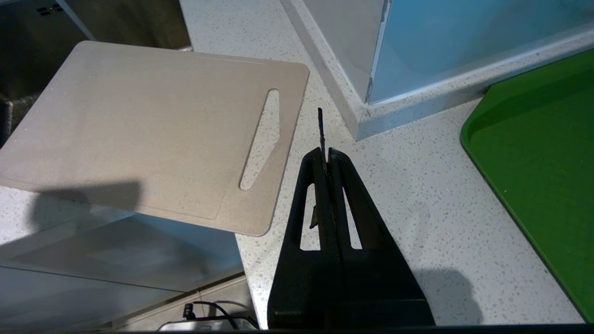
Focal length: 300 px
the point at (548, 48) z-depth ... 13.8in
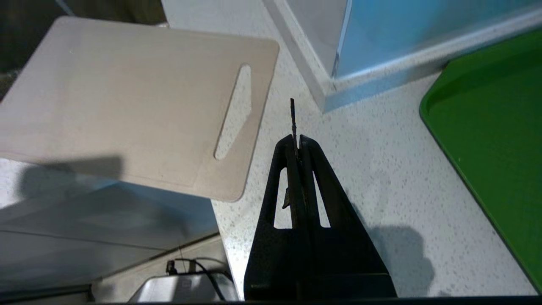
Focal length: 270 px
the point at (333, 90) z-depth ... 12.8in
